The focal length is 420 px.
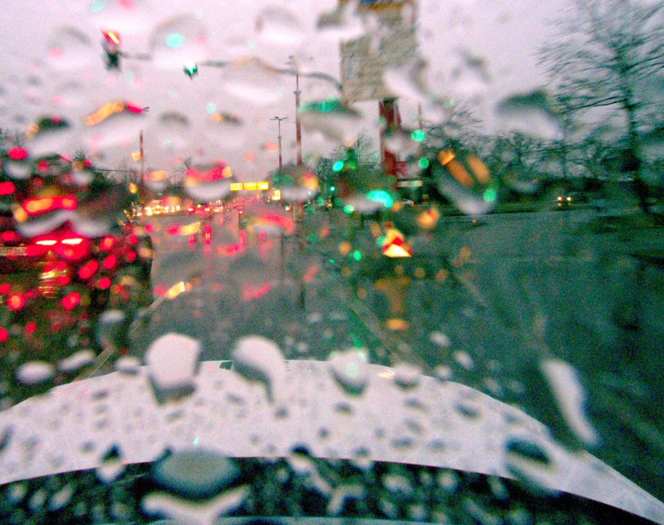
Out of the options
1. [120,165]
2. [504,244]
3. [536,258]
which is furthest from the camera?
[120,165]

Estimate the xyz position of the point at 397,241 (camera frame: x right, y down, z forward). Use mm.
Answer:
(1341, -493, 9906)

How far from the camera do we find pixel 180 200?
1922 inches

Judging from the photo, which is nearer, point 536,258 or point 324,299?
point 324,299

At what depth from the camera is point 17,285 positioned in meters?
4.27

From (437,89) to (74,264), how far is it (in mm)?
9645

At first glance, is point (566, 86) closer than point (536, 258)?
No

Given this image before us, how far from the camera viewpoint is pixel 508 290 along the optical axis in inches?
320

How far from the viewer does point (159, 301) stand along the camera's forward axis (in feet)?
21.3

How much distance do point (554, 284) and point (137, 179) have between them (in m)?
41.4

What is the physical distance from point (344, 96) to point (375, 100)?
31.9 inches

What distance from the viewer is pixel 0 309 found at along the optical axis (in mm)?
4214

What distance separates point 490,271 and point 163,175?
130 feet

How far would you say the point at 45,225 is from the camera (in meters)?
4.53

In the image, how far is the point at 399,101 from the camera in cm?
1119

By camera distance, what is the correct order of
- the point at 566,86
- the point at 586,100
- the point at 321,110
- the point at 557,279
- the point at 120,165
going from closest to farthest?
1. the point at 557,279
2. the point at 321,110
3. the point at 586,100
4. the point at 566,86
5. the point at 120,165

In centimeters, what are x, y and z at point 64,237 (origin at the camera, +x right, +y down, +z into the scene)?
(-322, -27, 460)

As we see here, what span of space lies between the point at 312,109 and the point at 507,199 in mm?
73981

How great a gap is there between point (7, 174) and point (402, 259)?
31.0ft

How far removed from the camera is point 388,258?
9.92m

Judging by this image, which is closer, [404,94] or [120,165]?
[404,94]

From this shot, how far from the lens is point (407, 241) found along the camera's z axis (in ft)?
32.5

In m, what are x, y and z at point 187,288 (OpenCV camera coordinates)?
(-2.66, 0.48, 7.48)
